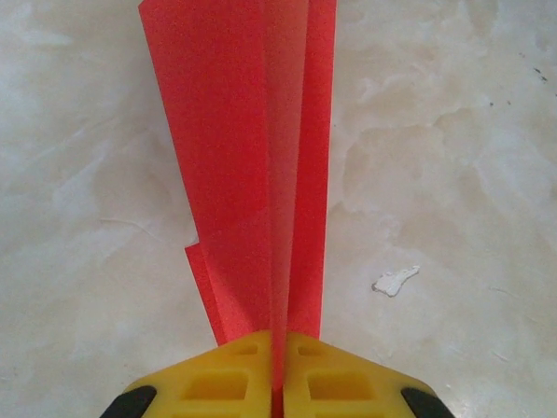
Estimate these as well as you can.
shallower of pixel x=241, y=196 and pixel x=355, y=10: pixel x=241, y=196
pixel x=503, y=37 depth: 16.3 cm
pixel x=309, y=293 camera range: 11.2 cm
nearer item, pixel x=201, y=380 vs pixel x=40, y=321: pixel x=201, y=380
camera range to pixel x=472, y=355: 11.2 cm
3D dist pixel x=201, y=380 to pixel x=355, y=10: 15.5 cm
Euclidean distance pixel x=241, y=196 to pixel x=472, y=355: 8.8 cm
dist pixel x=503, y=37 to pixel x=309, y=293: 14.5 cm
